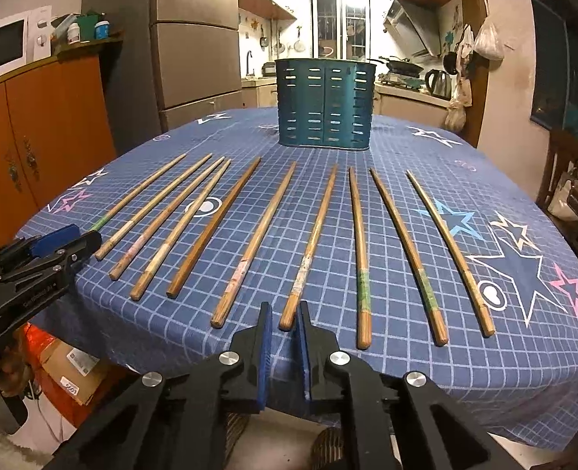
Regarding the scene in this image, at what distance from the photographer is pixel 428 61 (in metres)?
1.616

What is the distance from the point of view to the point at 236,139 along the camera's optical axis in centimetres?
42.3

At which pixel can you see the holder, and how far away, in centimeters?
(324, 103), 33.2 centimeters

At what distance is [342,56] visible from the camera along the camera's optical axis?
2.753 meters

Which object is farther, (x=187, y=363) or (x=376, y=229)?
(x=376, y=229)

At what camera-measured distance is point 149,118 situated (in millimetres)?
781

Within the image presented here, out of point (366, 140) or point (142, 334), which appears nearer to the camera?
point (142, 334)

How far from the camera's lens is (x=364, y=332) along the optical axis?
116mm

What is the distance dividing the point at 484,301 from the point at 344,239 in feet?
0.378

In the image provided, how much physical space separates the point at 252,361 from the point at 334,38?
3.763 metres

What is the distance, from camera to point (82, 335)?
0.602ft

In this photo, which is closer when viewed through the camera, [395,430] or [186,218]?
[395,430]

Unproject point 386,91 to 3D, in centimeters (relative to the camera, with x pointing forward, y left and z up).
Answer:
(129.8, -60.4, 89.1)

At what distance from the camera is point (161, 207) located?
23.6 centimetres

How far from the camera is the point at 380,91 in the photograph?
4.292ft

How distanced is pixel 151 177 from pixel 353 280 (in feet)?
0.920

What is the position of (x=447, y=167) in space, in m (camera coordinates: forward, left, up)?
(0.334, -0.251, 0.109)

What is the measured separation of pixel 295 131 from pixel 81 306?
355 millimetres
